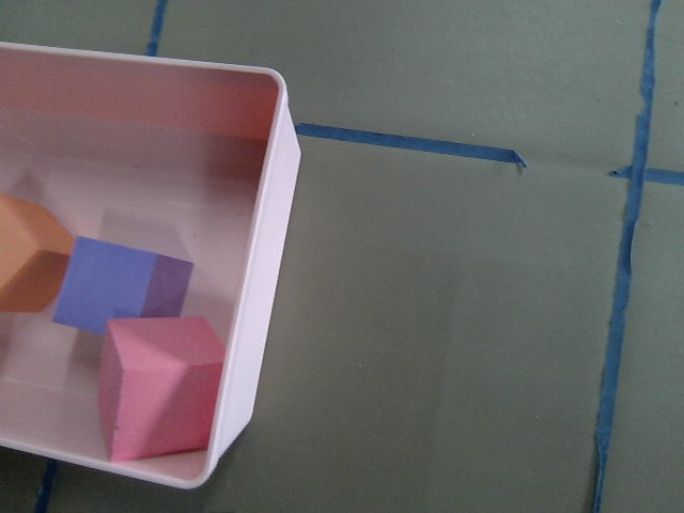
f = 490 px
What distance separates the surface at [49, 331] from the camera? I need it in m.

roughly 0.396 metres

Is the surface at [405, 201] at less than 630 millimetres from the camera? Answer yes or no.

yes

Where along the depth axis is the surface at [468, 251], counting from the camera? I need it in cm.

roughly 37.1 centimetres

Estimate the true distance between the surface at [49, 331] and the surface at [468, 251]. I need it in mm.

roughly 337 millimetres

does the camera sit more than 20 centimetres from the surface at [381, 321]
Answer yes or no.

yes

